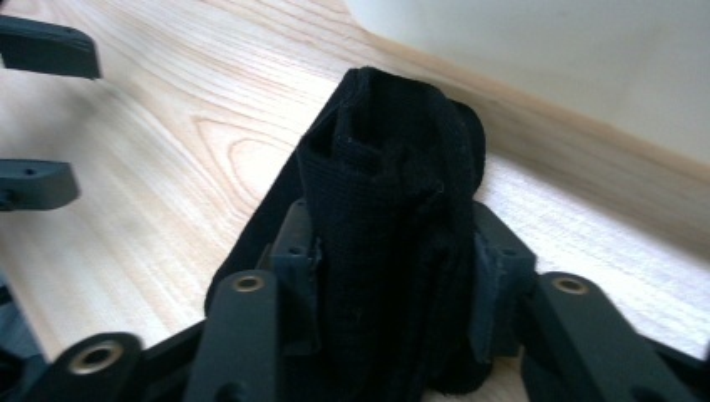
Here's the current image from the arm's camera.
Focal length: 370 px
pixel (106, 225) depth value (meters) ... 0.175
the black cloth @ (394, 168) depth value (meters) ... 0.081
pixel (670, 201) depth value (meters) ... 0.097
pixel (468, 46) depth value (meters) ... 0.110
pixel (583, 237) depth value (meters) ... 0.102
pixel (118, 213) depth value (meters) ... 0.174
